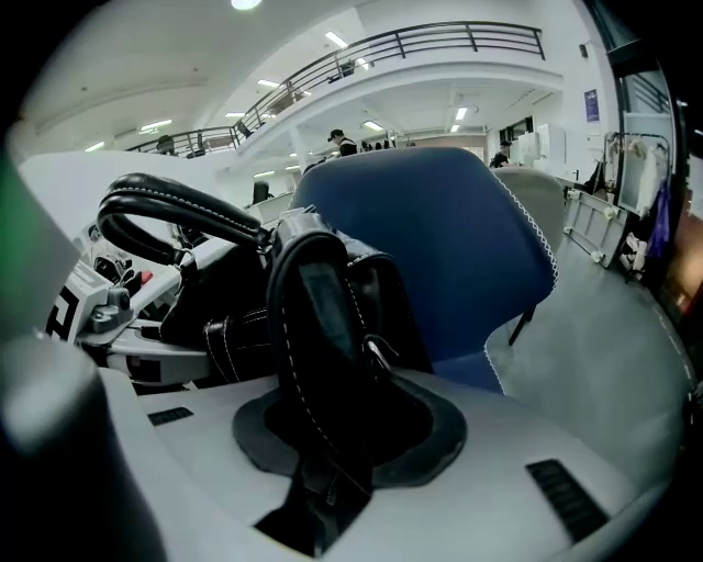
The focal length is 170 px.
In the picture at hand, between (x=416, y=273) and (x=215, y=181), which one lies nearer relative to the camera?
(x=416, y=273)

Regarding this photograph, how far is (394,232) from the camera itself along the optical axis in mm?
208

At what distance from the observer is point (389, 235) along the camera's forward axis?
0.21m

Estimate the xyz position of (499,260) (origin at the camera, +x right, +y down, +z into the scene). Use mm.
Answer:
(208, -31, 190)

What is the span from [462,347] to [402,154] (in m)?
0.36

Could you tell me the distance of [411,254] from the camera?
8.43 inches

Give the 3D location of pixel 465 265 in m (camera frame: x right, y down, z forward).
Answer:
(0.159, -0.024, 0.208)

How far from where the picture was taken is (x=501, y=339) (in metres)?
0.28

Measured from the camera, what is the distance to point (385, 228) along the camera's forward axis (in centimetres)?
20.7

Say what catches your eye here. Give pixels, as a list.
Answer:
- bag (320,319)

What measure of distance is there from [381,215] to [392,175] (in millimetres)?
57

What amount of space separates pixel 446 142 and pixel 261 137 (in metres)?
4.98

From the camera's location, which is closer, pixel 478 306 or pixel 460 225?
pixel 460 225

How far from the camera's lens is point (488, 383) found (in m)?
0.25

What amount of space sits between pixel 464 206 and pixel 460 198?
0.01m

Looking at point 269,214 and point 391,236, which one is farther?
point 269,214

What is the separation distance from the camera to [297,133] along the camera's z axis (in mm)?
2792

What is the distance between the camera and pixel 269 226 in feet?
1.13
